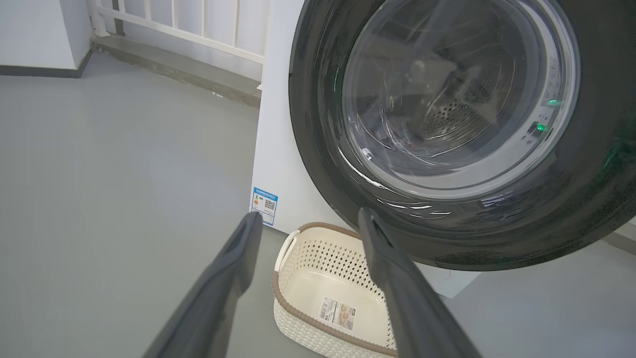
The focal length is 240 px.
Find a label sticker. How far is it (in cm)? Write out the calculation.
Pixel: (336, 312)
Edges: (321, 307), (353, 319)
Size in the image = √((353 − 321)² + (319 − 307)²) = 34 px
Actual size ≈ 7.5 cm
Depth = focal length × actual size ÷ size in the image = 240 × 7.5 ÷ 34 = 52.9 cm
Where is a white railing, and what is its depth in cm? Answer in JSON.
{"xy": [144, 21], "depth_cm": 118.9}
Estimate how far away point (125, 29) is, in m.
1.31
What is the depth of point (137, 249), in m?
0.53
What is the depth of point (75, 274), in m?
0.46
